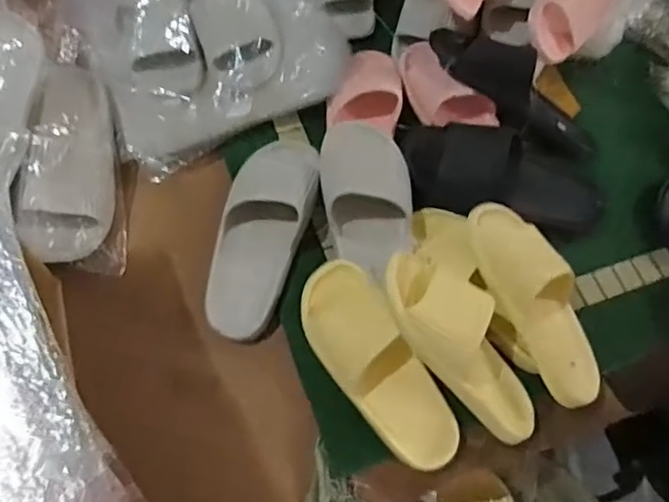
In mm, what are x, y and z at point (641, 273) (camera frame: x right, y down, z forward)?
(429, 32, 800)

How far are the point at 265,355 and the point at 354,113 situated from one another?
358mm

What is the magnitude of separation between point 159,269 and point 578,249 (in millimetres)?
590

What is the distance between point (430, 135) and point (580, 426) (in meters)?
0.428

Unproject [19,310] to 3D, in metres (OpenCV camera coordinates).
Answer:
(-0.244, 0.046, 0.433)

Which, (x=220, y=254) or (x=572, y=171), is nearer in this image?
(x=220, y=254)

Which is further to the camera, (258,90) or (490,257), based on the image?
(258,90)

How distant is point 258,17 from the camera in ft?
2.596

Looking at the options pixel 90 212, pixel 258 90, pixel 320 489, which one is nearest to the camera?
pixel 320 489

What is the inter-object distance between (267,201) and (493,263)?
0.935 ft

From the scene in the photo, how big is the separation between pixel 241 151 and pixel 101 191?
200 millimetres

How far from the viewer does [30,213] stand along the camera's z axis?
665mm

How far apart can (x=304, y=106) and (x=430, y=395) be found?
432 millimetres

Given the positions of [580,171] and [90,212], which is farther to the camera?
[580,171]

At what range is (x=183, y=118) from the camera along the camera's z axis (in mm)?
792

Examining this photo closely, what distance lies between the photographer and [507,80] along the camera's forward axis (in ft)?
2.619

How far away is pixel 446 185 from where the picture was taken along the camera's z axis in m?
0.743

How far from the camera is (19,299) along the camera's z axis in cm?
43.9

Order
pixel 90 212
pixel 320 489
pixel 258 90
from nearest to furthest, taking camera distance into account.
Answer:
pixel 320 489
pixel 90 212
pixel 258 90

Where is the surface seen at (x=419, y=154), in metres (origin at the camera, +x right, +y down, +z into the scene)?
(0.118, -0.134, 0.787)

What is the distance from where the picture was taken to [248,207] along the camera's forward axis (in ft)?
2.349

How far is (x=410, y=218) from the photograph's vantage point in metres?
0.746

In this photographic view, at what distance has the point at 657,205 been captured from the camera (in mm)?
842
